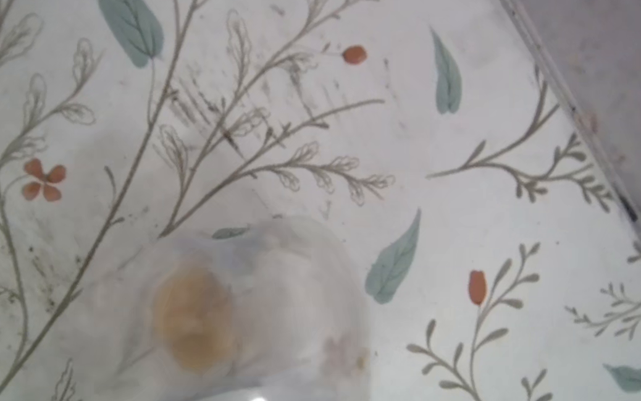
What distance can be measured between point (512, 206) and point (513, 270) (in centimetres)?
2.2

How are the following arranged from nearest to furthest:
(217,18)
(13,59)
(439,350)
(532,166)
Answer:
(13,59), (217,18), (439,350), (532,166)

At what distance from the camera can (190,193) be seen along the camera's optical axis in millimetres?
124

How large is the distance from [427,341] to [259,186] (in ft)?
0.26

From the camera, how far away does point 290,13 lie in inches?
5.60

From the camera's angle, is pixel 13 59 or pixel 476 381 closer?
pixel 13 59

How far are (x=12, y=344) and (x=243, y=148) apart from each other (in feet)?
0.29

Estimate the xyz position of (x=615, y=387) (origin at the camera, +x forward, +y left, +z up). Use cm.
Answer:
(18.1, -11.5, -7.1)

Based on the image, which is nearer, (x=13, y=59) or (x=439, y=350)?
(x=13, y=59)

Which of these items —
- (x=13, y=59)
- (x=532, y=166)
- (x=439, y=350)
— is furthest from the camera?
(x=532, y=166)

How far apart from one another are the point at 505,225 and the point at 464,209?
18mm

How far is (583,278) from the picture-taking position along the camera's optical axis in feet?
0.59

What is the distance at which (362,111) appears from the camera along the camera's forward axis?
149 mm

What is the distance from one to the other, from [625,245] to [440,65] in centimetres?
10.2

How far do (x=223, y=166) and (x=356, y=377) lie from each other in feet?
0.26

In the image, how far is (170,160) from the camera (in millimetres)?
123

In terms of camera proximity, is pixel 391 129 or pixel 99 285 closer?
pixel 99 285

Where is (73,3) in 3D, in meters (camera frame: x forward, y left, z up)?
(0.116, 0.072, 0.053)

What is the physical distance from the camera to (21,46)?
110 millimetres

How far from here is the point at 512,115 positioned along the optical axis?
173 millimetres

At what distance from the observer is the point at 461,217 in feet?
0.53

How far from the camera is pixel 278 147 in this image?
0.448 feet

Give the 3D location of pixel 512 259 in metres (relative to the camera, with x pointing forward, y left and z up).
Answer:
(0.167, -0.069, -0.022)
